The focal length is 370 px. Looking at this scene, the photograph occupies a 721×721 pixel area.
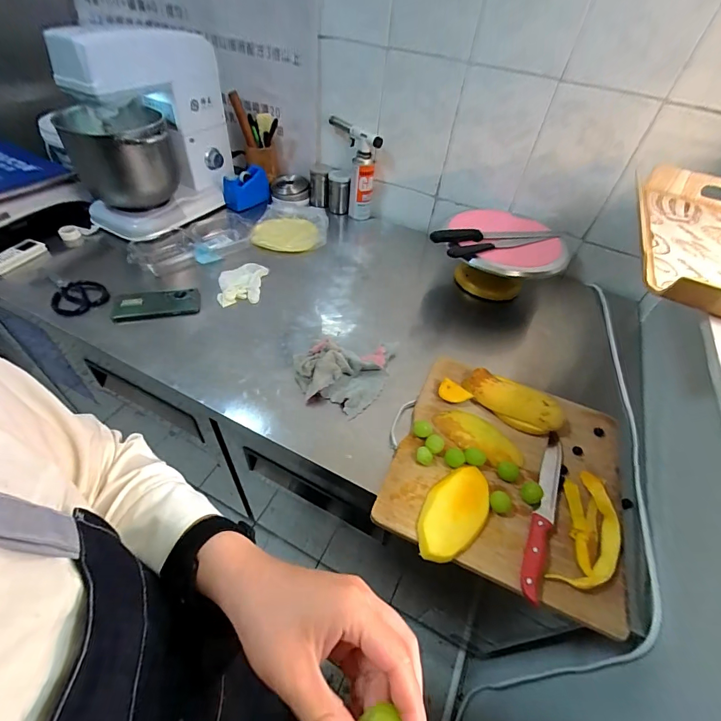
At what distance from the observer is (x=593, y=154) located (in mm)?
818

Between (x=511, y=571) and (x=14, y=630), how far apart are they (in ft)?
1.619

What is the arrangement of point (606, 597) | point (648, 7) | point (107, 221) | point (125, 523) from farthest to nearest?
1. point (107, 221)
2. point (648, 7)
3. point (606, 597)
4. point (125, 523)

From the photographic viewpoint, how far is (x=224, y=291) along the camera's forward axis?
0.823m

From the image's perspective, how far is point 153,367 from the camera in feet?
2.251

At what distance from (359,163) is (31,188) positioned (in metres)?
0.811

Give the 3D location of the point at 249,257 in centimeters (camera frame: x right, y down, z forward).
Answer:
(-28.5, -26.5, 94.5)

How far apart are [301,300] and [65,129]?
1.925ft

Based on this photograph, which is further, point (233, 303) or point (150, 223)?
point (150, 223)

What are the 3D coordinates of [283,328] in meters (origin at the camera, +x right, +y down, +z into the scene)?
(-0.162, -0.068, 0.776)

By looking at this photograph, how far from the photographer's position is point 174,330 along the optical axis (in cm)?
76.6

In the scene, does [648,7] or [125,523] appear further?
[648,7]

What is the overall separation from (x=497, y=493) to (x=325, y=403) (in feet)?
1.024

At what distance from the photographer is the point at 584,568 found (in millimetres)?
491

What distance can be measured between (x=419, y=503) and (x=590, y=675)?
34.8 centimetres

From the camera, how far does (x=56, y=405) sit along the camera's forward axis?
0.259 meters

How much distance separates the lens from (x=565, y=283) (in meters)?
1.044

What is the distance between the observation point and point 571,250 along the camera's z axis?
0.957 m

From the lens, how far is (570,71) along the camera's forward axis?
2.506 feet

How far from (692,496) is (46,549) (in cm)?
67.5

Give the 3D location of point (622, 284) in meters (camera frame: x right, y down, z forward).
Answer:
(0.708, -0.205, 0.994)

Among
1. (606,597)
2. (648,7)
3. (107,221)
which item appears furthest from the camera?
(107,221)

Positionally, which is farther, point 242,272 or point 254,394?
point 242,272
